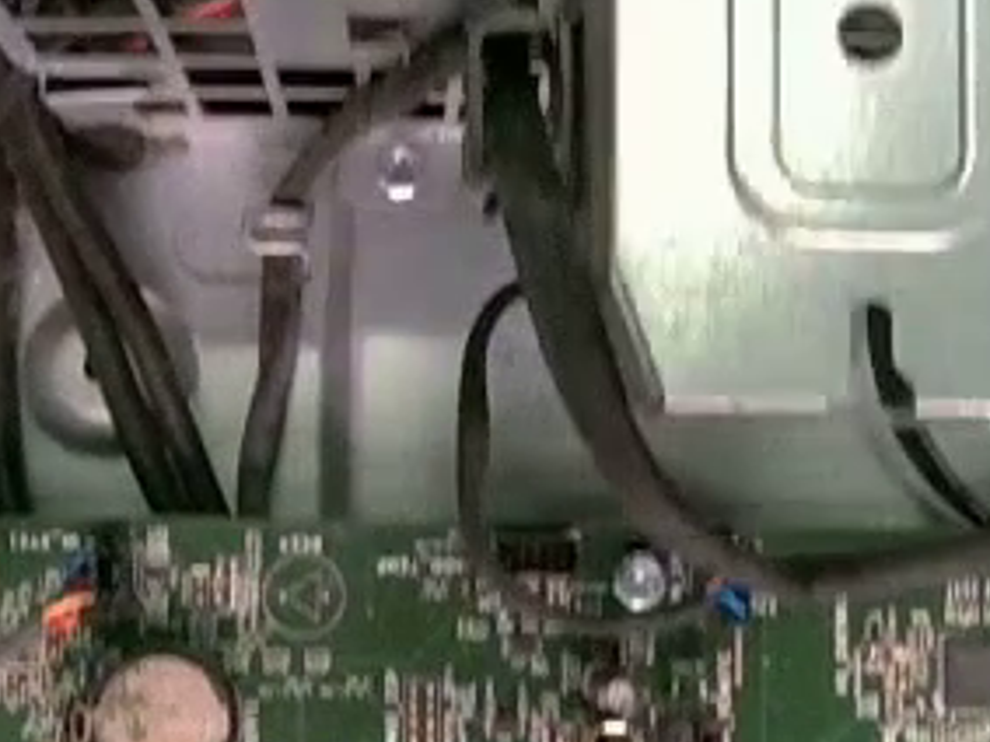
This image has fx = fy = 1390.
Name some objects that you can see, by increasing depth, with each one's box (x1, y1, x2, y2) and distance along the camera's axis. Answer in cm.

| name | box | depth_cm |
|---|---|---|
| black cable | [234, 24, 469, 518] | 18.1 |
| black cable | [14, 108, 231, 514] | 21.4 |
| black cable | [14, 172, 189, 514] | 21.8 |

